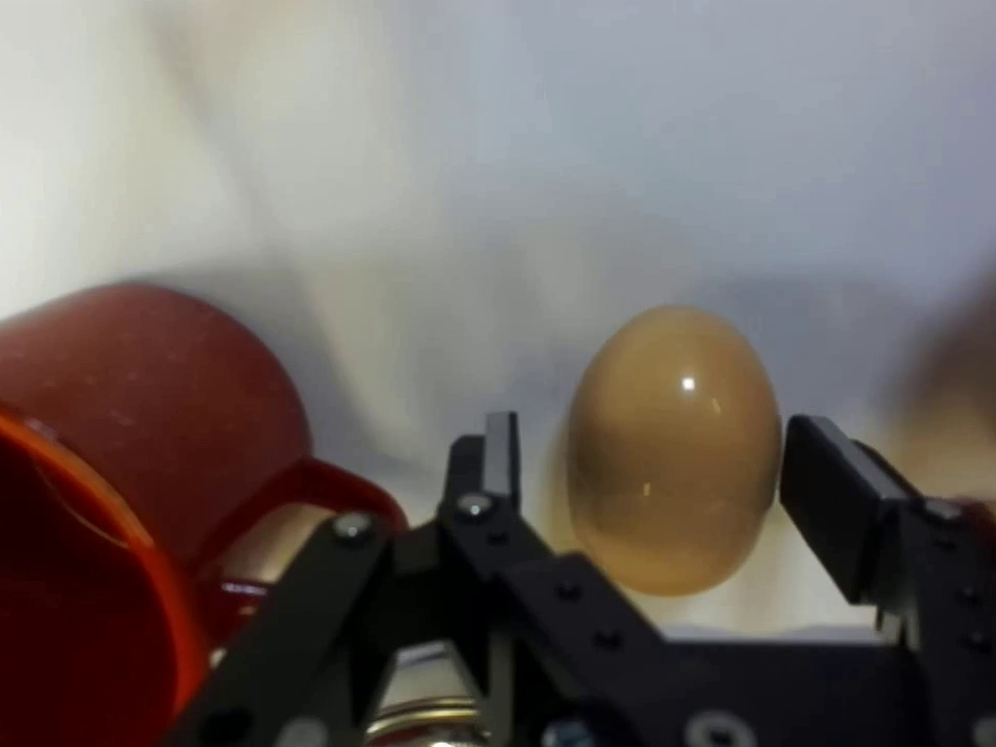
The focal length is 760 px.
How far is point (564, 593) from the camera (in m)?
0.096
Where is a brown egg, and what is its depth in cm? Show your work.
Pixel: (672, 451)
Edges: (673, 306), (673, 597)
Size in the image = 597 - 306 = 291 px
Physical size: about 6.4 cm
Depth = focal length * physical size / size in the image = 760 * 6.4 / 291 = 16.7 cm
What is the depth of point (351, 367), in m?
0.189
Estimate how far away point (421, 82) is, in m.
0.166
